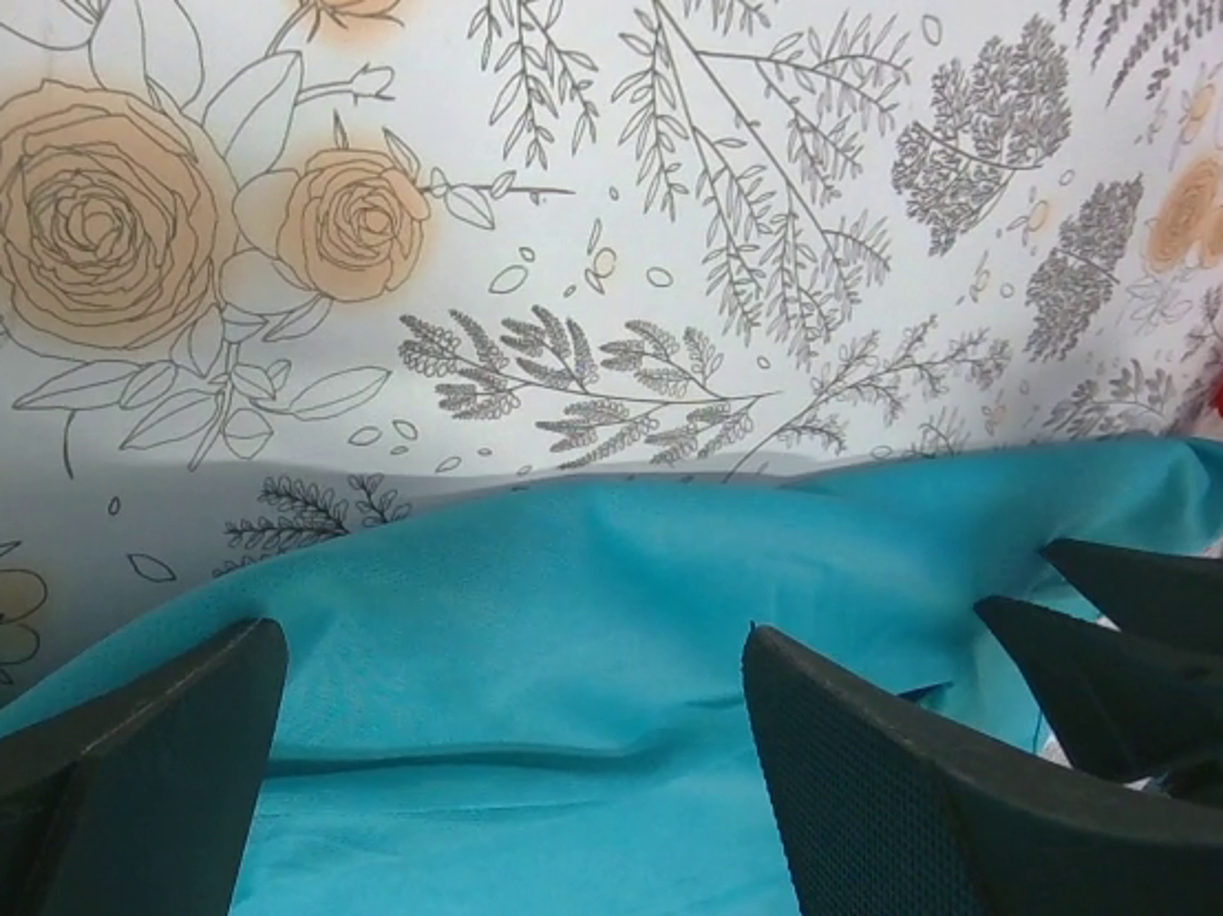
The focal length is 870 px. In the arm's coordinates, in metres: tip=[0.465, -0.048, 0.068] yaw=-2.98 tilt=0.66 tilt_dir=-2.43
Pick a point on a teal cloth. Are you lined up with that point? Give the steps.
Teal cloth: at (515, 855)
Going straight down, the gripper lands at: (401, 540)
Offset right in the image ≈ 0.028 m
Offset up in the image ≈ -0.117 m
Image right, in the arm's axes = (cos(yaw), sin(yaw)) = (cos(-2.98), sin(-2.98)) = (-0.987, -0.161)
Image up, in the arm's axes = (-sin(yaw), cos(yaw)) = (0.161, -0.987)
Move = offset right * image right + offset up * image up = 0.028 * (-0.987, -0.161) + (-0.117) * (0.161, -0.987) = (-0.046, 0.111) m
Target = tip + move = (0.465, -0.048) + (-0.046, 0.111) = (0.419, 0.063) m
Distance to move = sqrt((-0.046)^2 + 0.111^2) = 0.120 m
Lined up (within 0.02 m)? 0.120 >= 0.02, so no
